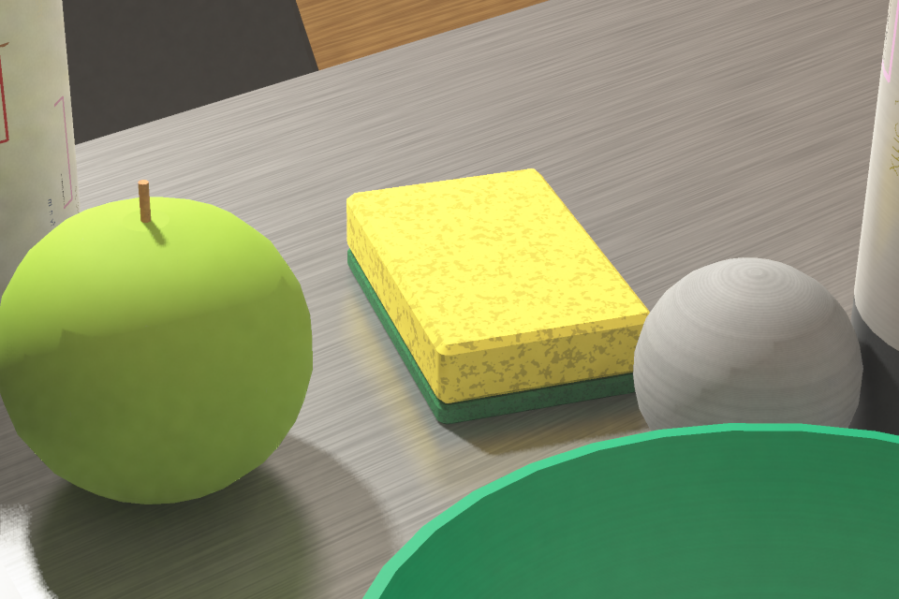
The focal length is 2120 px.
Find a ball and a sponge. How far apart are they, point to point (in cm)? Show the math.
Ball: pixel (747, 350), depth ≈ 50.2 cm
Sponge: pixel (493, 295), depth ≈ 56.9 cm
Offset across the image ≈ 6.0 cm
Depth offset = 56.9 - 50.2 = 6.7 cm
Straight-line distance = √(offset across the image² + depth offset²) = √(6.0² + 6.7²) = 9.0 cm
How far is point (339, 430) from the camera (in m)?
0.556
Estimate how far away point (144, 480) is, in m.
0.497
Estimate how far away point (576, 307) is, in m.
0.564
